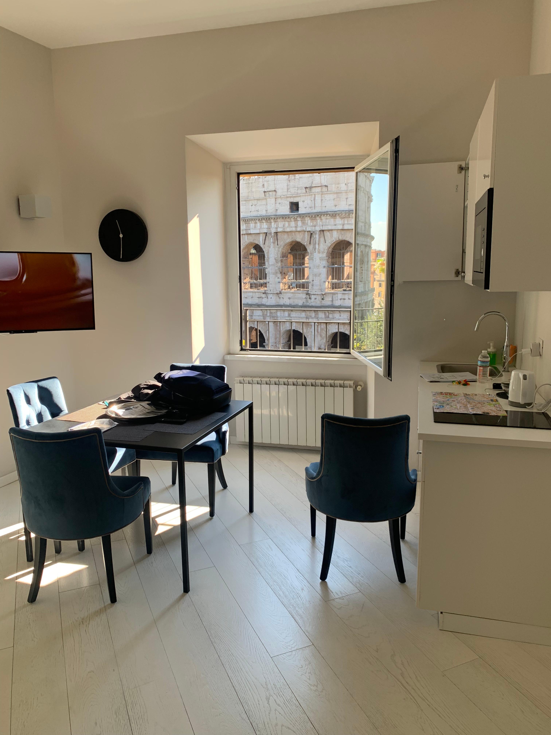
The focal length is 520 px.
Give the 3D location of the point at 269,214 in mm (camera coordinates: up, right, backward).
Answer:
(1343, -52, -4602)

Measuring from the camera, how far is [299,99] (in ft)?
12.1

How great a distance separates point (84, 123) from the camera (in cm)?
411

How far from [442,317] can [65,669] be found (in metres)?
2.94

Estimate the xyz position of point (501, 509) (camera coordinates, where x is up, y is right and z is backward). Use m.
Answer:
(-0.56, 0.88, -2.04)

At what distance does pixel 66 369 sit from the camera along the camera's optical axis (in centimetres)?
440

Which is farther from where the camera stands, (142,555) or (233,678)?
(142,555)

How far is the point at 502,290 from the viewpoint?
210 centimetres

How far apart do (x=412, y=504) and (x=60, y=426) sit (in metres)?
1.82

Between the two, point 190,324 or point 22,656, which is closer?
point 22,656

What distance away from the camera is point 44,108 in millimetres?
4047

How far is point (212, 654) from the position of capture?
2072 mm

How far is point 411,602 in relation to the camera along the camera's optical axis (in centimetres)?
238

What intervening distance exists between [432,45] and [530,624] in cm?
338

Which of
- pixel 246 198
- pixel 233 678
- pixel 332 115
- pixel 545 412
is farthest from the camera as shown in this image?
pixel 246 198

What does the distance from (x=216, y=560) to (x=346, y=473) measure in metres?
0.93

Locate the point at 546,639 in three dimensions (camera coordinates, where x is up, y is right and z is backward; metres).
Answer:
(-1.09, 1.08, -2.09)

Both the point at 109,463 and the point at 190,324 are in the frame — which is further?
the point at 190,324

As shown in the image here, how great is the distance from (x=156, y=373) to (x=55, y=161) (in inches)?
73.6

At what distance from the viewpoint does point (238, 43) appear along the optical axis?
3723mm

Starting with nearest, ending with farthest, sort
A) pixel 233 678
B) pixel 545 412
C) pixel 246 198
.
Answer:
pixel 233 678
pixel 545 412
pixel 246 198

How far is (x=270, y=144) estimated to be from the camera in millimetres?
4109

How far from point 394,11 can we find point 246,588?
3633 mm
